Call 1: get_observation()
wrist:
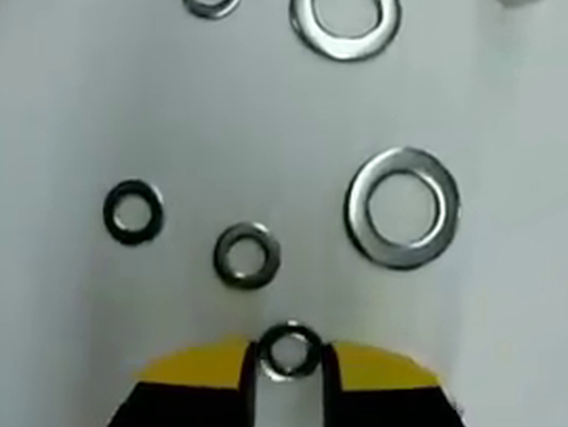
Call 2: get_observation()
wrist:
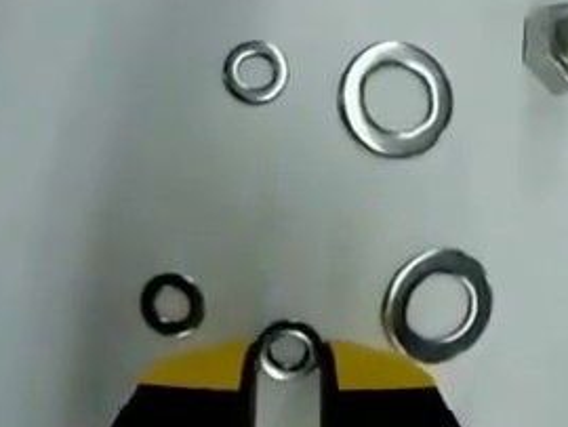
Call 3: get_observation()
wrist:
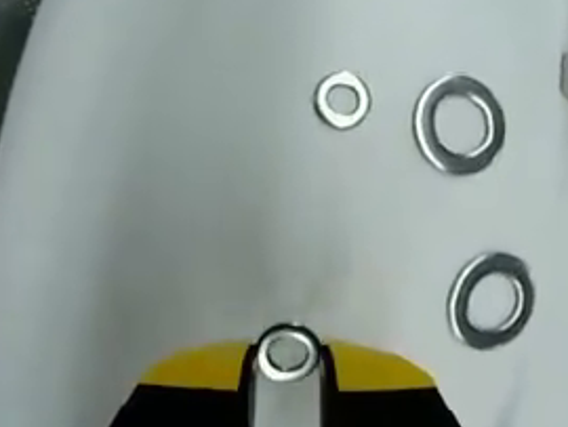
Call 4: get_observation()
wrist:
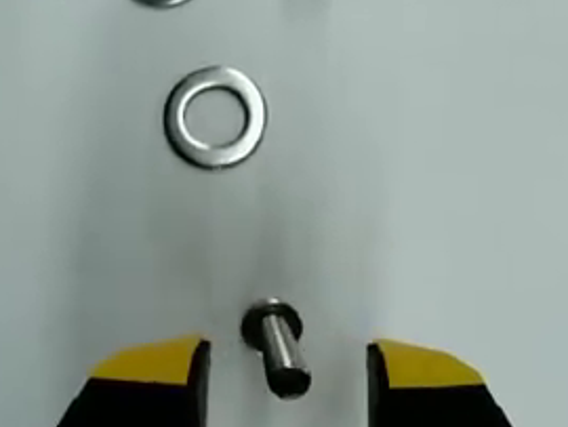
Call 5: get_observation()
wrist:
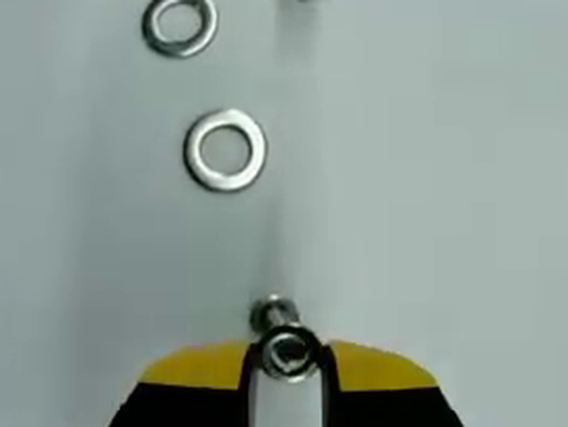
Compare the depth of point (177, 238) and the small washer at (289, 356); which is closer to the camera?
I'd say the small washer at (289, 356).
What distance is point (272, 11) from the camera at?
The camera is 7.7 in from point (272, 11).
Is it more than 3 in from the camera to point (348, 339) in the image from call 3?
yes
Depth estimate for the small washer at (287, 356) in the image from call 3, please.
The depth is 5.3 in.
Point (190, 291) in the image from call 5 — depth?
I'd say 7.3 in.
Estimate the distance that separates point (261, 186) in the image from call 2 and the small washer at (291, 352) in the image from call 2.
Close to 2.0 in.
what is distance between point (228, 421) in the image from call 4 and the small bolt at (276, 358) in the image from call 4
Around 2.7 in.
